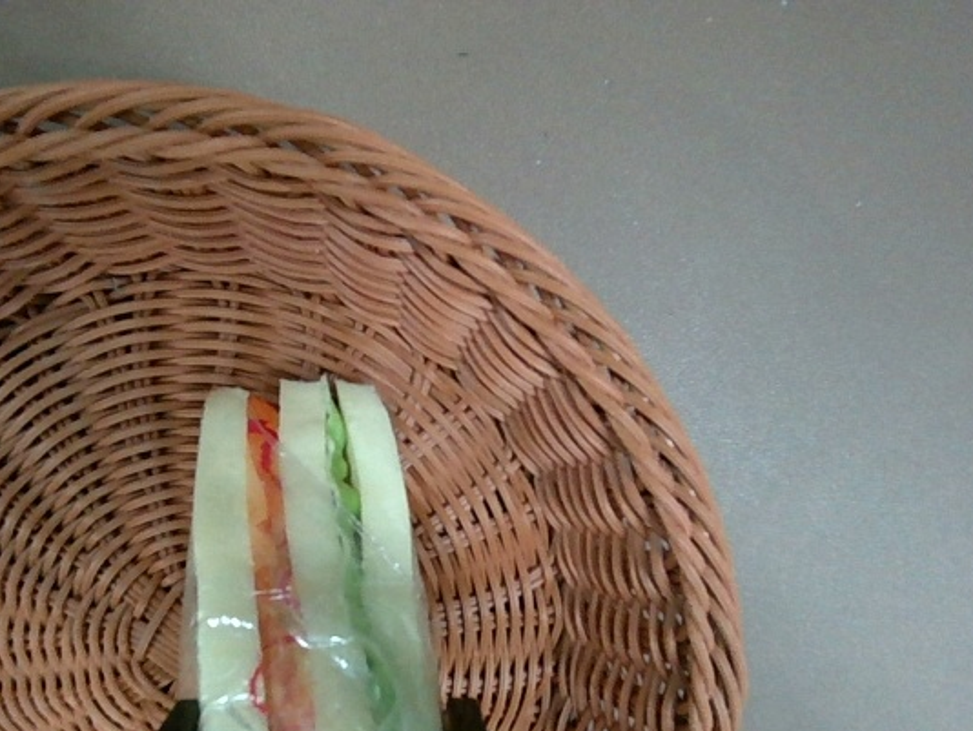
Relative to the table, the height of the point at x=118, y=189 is 0.040 metres.
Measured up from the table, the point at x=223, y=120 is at 0.053 metres.
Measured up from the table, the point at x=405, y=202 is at 0.053 metres.
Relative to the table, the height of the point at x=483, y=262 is 0.054 metres.
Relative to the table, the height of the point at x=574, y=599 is 0.016 metres.
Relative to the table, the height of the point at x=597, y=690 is 0.028 metres.
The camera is 0.214 metres above the table.
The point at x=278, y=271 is 0.017 metres above the table.
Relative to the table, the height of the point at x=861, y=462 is 0.000 metres.
